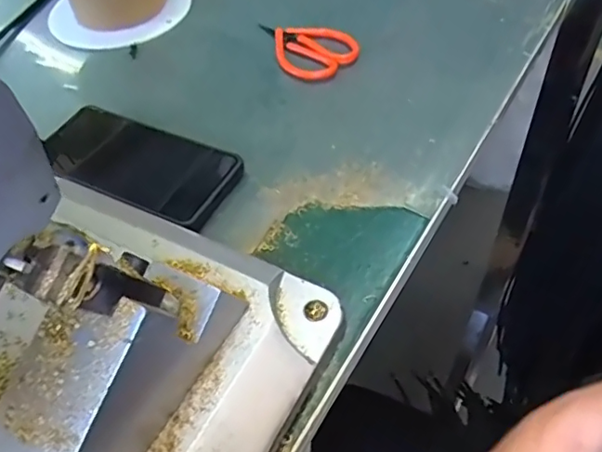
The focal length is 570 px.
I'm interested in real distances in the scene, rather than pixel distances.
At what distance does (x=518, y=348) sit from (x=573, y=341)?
0.082 meters

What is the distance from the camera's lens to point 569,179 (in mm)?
672

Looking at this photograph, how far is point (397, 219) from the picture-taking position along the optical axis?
40.2cm

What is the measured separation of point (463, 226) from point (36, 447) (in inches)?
48.74

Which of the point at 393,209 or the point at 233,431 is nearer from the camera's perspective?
the point at 233,431

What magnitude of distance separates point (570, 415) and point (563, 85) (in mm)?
411

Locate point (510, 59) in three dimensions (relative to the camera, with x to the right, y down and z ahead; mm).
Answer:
(194, -153, 525)

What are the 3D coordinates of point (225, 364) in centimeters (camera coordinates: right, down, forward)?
(-4.1, 7.5, 30.8)

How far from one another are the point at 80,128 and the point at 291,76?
0.188 metres

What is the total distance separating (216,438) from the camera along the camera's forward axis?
28.4 centimetres

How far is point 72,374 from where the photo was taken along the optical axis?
0.235 m

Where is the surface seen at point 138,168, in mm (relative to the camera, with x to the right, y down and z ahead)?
(-124, -44, 435)

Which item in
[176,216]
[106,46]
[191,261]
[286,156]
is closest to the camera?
[191,261]

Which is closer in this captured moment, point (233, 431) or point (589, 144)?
point (233, 431)

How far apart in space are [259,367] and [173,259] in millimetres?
92

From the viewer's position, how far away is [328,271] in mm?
375

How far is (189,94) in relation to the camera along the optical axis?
1.658 ft

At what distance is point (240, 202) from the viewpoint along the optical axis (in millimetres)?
418

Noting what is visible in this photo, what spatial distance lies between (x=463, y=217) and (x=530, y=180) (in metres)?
0.663

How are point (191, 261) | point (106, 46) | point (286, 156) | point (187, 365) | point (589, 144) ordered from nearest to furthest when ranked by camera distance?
point (187, 365)
point (191, 261)
point (286, 156)
point (106, 46)
point (589, 144)

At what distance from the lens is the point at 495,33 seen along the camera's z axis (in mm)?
544

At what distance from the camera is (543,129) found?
0.647 metres

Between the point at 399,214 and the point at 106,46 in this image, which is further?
the point at 106,46
